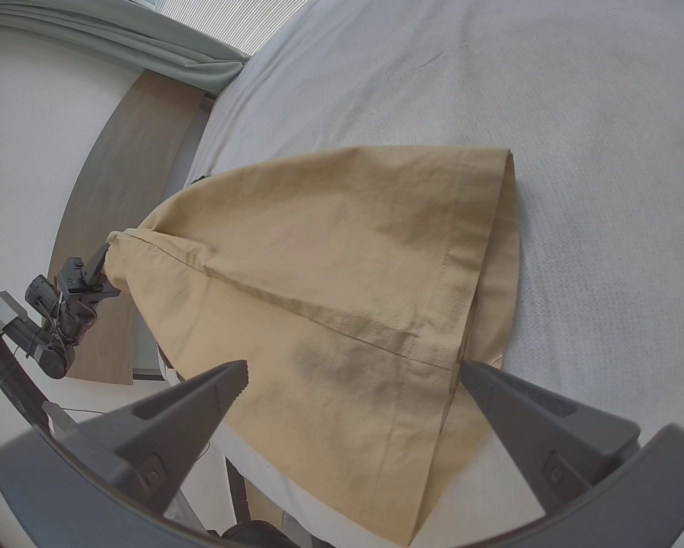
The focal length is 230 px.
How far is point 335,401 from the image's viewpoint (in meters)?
0.108

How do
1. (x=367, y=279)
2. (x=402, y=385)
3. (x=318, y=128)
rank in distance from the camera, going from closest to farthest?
(x=402, y=385), (x=367, y=279), (x=318, y=128)

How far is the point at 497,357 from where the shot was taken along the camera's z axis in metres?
0.097

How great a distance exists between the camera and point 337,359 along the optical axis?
11.4 centimetres

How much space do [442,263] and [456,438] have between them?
0.087m

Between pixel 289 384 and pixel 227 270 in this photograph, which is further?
pixel 227 270

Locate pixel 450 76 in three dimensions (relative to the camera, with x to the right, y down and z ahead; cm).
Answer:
(8.6, -15.5, 13.1)

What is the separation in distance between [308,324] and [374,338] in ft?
0.126

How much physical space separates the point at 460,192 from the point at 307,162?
107 millimetres

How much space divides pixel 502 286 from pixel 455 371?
0.046m

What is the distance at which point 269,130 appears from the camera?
1.123 ft

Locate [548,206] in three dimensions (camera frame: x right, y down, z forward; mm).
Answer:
(106, -32, 89)

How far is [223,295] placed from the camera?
0.175 m

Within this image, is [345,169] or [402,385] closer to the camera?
[402,385]

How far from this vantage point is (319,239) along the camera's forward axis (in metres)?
0.145

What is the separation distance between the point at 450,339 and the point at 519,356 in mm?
39

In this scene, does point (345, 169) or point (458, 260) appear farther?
point (345, 169)

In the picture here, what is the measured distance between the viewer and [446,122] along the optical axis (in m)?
0.133

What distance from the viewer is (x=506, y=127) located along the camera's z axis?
0.340 ft

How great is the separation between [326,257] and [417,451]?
113 mm

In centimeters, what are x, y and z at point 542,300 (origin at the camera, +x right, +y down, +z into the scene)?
(9.6, 1.6, 8.8)

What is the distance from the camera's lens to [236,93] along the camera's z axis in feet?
2.276

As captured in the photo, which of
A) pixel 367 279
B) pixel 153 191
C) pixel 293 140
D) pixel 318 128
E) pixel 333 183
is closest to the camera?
pixel 367 279
